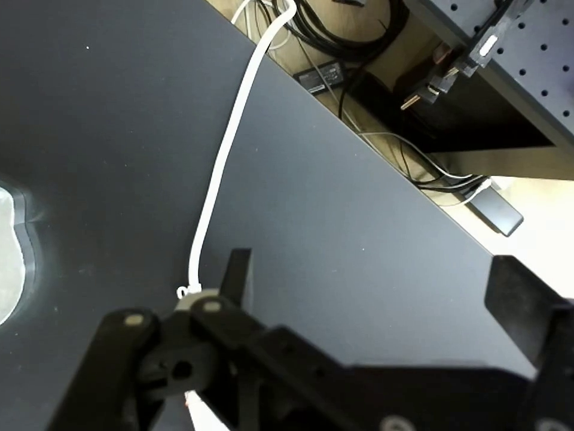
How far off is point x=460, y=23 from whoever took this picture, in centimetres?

That's 49.2 cm.

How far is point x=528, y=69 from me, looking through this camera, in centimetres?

49.2 cm, roughly.

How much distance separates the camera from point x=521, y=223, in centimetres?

Looks like 123.1 cm.

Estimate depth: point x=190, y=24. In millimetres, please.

413 mm, roughly.

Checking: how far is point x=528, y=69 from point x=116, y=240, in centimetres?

My estimate is 48.3 cm.

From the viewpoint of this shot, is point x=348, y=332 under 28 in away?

Yes

